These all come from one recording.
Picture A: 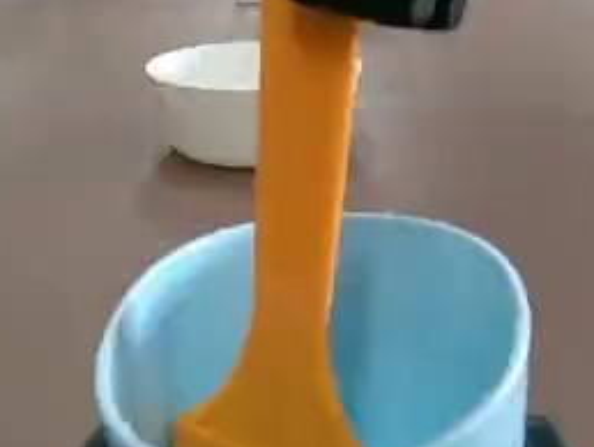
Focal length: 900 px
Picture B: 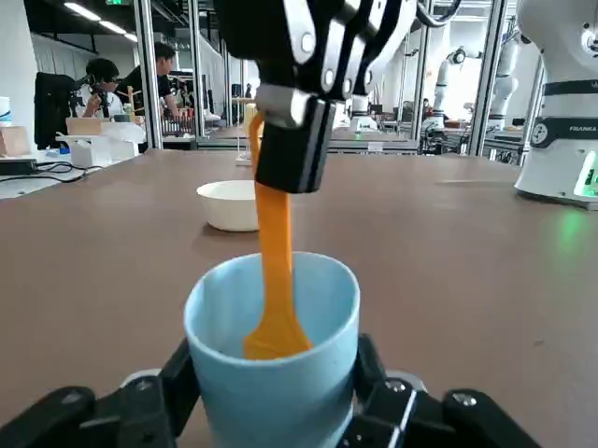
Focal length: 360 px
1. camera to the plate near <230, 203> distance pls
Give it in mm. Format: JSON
{"result_mm": 441}
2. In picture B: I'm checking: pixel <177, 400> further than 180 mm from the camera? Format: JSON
{"result": false}
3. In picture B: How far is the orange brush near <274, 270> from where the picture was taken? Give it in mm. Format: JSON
{"result_mm": 145}
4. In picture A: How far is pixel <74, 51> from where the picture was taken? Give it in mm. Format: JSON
{"result_mm": 762}
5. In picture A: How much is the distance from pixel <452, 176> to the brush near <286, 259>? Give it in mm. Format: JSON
{"result_mm": 342}
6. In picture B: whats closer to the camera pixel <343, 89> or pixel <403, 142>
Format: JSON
{"result": "pixel <343, 89>"}
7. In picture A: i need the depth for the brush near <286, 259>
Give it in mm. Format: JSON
{"result_mm": 129}
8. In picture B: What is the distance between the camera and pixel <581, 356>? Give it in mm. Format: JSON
{"result_mm": 240}
